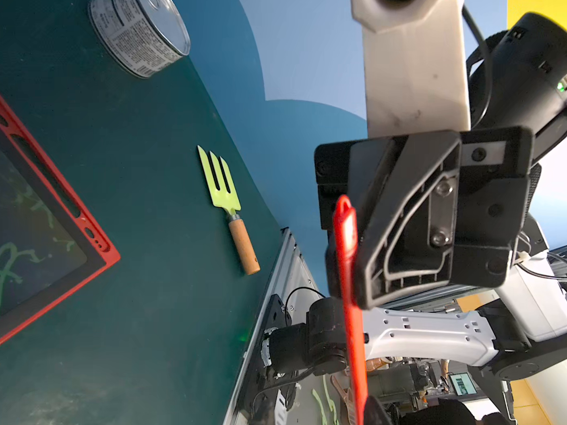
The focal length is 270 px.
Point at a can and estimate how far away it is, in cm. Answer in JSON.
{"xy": [135, 17], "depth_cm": 25.7}
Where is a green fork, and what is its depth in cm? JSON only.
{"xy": [224, 195], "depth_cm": 40.3}
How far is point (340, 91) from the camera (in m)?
0.48
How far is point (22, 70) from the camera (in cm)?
20.1
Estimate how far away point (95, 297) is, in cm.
20.6
